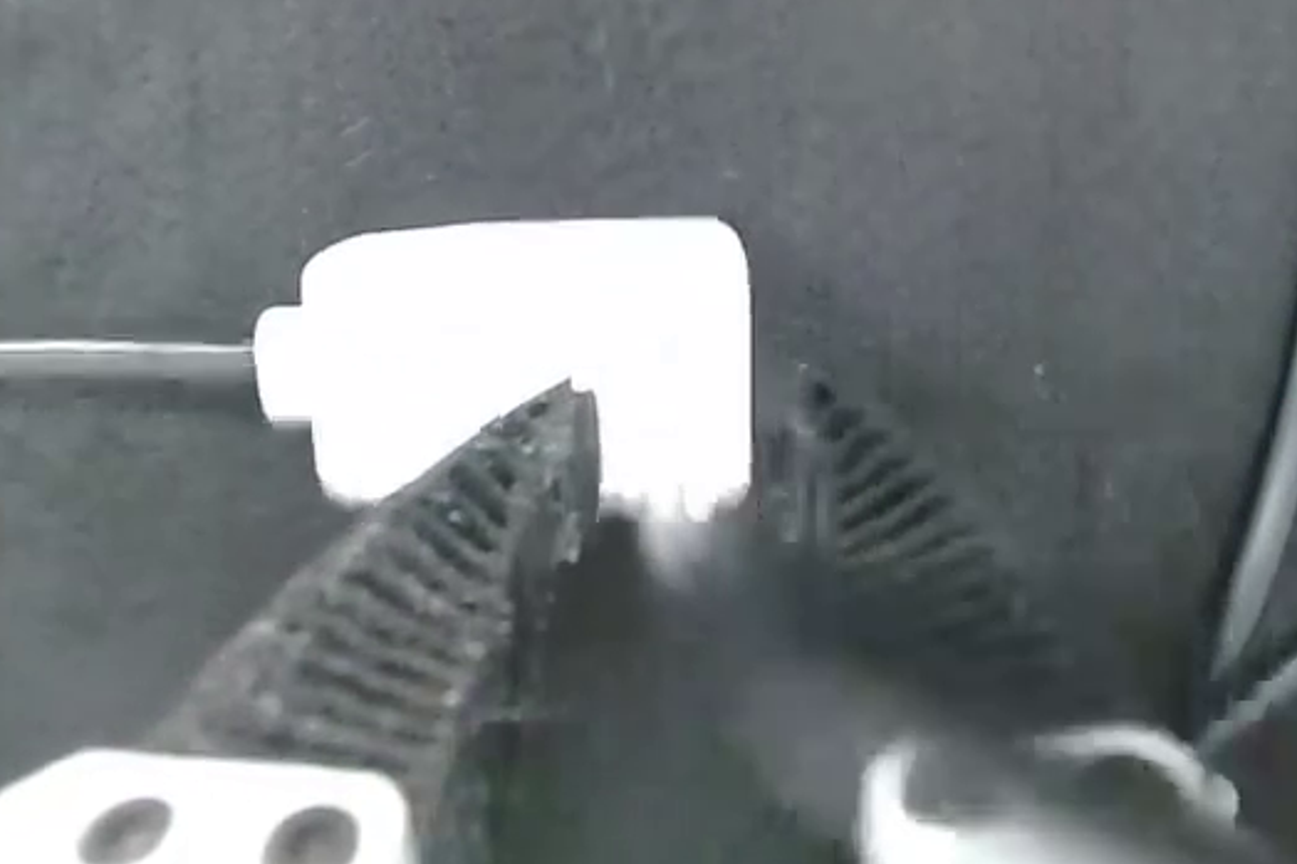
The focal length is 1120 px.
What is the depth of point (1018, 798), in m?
0.07
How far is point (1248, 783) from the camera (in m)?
0.15
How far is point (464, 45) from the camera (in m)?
0.14
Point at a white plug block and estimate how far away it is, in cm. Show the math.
Pixel: (424, 332)
Edges: (258, 368), (751, 368)
Apparent size = 751 - 258 = 493 px
Real size: about 5.9 cm
Depth = focal length * real size / apparent size = 1120 * 5.9 / 493 = 13.4 cm
